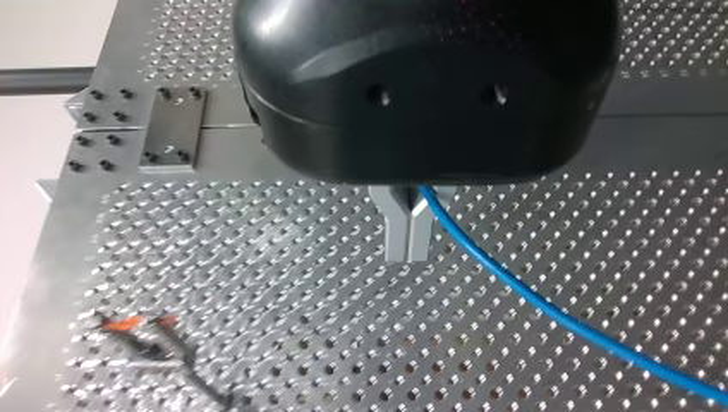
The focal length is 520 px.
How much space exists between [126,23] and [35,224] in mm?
246

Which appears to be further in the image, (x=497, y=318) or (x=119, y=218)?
(x=119, y=218)

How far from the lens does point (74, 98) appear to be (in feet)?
1.82

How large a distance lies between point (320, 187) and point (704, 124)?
37.2 centimetres

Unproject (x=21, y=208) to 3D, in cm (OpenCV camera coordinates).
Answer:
(-34.0, -1.3, 51.0)

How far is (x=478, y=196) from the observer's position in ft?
1.52

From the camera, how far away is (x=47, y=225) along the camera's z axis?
0.46 metres

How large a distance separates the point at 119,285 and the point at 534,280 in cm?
33.7

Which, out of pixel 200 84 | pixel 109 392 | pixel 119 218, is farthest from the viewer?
pixel 200 84

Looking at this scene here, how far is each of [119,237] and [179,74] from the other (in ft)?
0.63

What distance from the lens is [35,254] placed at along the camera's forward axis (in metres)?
0.44

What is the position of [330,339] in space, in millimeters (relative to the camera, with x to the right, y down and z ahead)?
(-30, 90, 401)

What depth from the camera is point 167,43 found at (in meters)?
0.57

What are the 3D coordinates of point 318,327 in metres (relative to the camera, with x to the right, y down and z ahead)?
(-0.040, 0.082, 0.406)

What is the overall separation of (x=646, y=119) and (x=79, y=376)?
1.770 feet

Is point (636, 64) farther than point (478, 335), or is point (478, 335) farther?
point (636, 64)

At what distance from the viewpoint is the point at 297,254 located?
43.8 centimetres

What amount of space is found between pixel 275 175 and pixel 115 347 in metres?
0.19

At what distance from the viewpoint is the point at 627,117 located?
50.6cm

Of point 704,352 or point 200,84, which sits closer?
point 704,352

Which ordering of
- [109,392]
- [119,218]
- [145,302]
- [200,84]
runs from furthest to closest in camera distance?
[200,84] → [119,218] → [145,302] → [109,392]

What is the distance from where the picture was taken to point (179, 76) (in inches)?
21.45

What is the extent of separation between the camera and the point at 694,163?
0.48m
